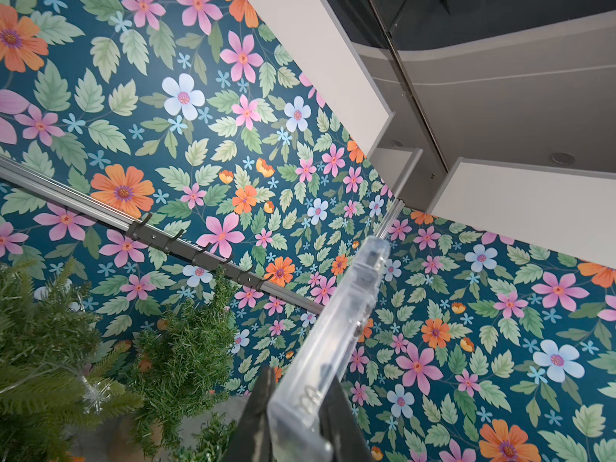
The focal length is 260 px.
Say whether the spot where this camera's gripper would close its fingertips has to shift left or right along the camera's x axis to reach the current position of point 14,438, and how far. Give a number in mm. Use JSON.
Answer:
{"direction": "left", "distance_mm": 281}

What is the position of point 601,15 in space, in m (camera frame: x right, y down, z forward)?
(1.500, -1.030, 1.368)

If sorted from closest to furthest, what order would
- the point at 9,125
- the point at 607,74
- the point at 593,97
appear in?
the point at 9,125
the point at 607,74
the point at 593,97

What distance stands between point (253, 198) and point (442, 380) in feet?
2.49

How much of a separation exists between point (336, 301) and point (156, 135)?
62.5cm

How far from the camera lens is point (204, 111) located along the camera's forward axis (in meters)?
0.61

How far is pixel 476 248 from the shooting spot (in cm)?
85.6

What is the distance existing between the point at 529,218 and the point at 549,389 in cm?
45.0

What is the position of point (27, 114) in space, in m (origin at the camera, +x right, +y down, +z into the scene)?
(-0.506, -0.197, 0.454)

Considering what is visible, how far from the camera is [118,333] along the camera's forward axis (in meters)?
0.67

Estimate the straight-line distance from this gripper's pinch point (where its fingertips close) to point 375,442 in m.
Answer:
0.04

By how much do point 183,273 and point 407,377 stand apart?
0.76 meters

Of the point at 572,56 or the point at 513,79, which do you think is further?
the point at 513,79

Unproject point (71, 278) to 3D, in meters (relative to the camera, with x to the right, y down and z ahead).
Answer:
(-0.535, 0.100, 0.571)

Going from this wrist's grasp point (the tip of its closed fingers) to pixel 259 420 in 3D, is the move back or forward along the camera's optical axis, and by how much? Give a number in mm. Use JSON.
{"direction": "back", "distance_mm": 28}

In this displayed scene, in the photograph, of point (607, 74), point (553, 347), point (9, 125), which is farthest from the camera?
point (607, 74)

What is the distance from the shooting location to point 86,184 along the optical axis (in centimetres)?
53.1

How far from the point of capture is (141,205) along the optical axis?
598mm

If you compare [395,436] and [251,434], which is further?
[395,436]

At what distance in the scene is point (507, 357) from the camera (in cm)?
71.2

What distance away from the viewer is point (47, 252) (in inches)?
20.97

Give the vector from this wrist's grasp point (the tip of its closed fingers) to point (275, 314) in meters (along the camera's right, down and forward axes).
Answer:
(-0.119, 0.236, 0.848)

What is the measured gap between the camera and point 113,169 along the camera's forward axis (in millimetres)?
548

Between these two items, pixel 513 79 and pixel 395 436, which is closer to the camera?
pixel 395 436

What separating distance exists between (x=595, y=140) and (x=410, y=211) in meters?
1.88

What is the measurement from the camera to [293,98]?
0.71 m

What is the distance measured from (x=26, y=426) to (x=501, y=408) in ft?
3.06
